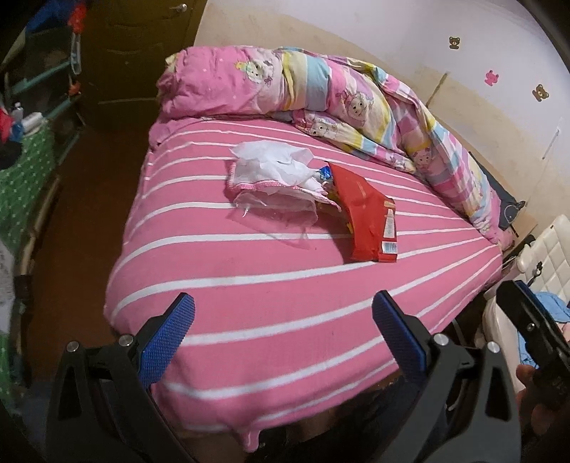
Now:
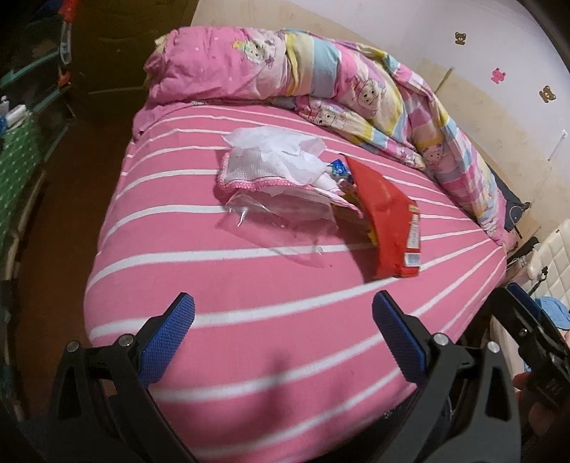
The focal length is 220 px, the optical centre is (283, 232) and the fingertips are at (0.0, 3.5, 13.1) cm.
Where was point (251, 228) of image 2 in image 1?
[254, 219]
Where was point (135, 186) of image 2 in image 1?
[159, 188]
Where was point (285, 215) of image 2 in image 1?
[280, 210]
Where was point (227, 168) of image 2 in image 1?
[234, 174]
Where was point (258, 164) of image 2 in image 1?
[257, 170]
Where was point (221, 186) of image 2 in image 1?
[230, 187]
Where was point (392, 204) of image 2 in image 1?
[367, 201]
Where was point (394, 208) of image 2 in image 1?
[369, 203]
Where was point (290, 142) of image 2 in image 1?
[283, 153]
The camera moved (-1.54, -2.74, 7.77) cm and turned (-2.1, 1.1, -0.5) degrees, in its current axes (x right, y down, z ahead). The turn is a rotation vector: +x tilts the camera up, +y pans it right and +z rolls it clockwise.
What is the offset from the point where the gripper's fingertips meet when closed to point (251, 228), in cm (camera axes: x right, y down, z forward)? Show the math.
In image 1: (254, 219)
Lens distortion: small
With the camera's turn undone = (254, 219) rotated by (2.1, -1.1, 0.5) degrees = (250, 211)
Disparity in y = 211 - 228 = -17 px
Pixels from centre = 211 - 232 = -21 px
Depth = (focal length * move down - pixels from centre * move ahead) / disparity = (220 * (-2.74) - (-21) * 7.77) / (-17) = (-602.8 - (-163.17)) / (-17) = -439.63 / (-17) = 25.9 cm
Right of the camera = (x - centre x) * depth / focal length = (251 - 283) * 25.9 / 220 = -3.8 cm
Down from the camera = (y - centre y) * depth / focal length = (228 - 232) * 25.9 / 220 = -0.5 cm
From the fingertips = (right, down, depth) - fingertips = (-3.8, -0.5, 25.9) - (0.0, 3.5, 13.1) = (-3.8, -4.0, 12.8) cm
Would the fingertips close on that exact spot? no
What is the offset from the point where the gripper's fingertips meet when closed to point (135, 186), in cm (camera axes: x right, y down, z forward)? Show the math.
In image 1: (159, 188)
Lens distortion: too large to triangulate
Depth by eye ≈ 25.5 cm
Right of the camera ≈ -21.0 cm
Down from the camera ≈ -6.5 cm
From the fingertips = (right, down, depth) - fingertips = (-21.0, -6.5, 25.5) - (0.0, 3.5, 13.1) = (-21.0, -10.0, 12.4) cm
Would the fingertips close on that exact spot? no
